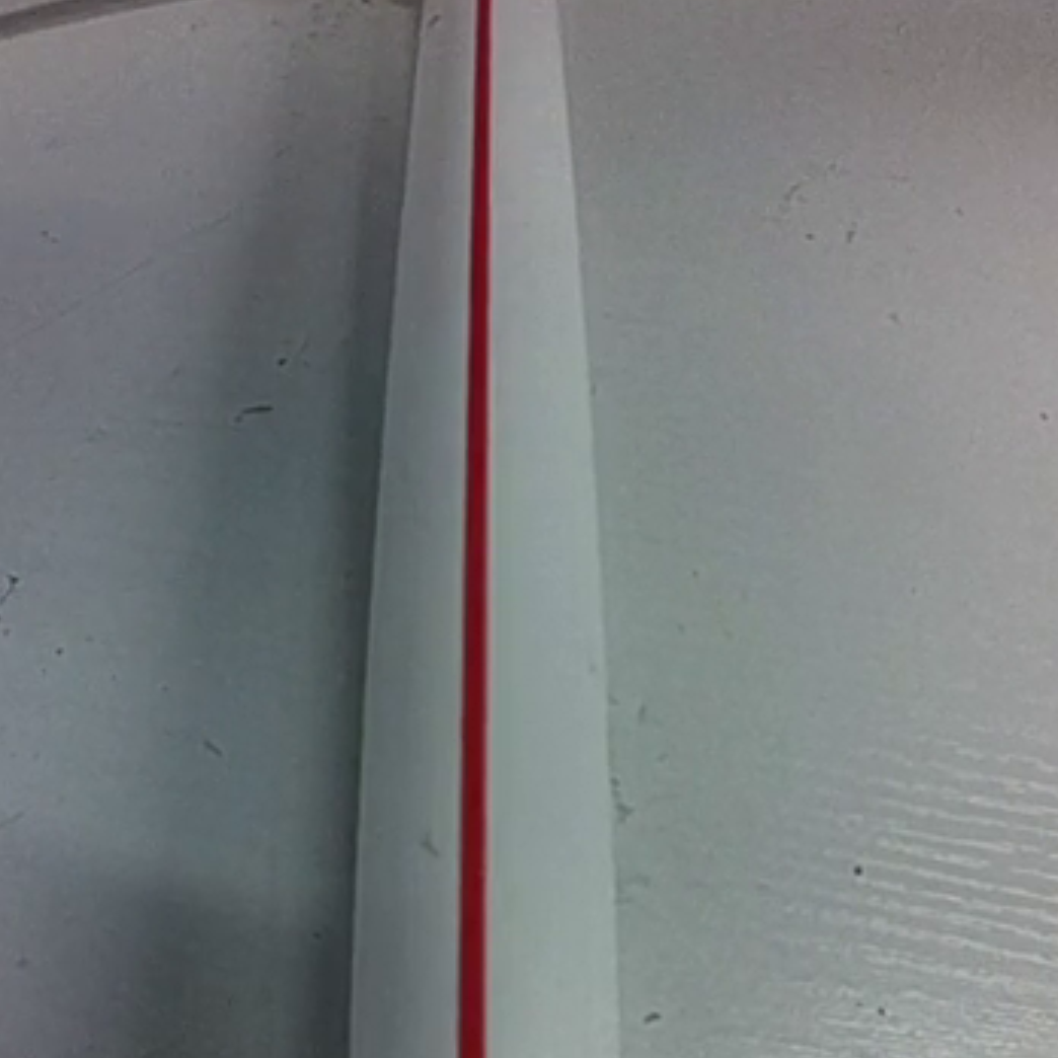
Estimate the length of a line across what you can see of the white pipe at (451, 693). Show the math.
True size ~ 2.7 cm
Edges: (369, 693), (603, 693)
Apparent size = 603 - 369 = 234 px
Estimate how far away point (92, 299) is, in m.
0.162
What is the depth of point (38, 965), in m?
0.114
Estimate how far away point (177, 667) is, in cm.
13.0
